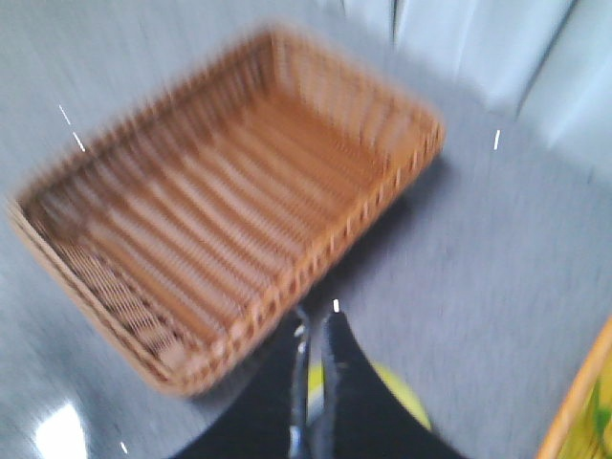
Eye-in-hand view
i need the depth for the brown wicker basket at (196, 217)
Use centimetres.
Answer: 45.2 cm.
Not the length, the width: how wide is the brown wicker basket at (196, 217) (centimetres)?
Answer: 33.5 cm.
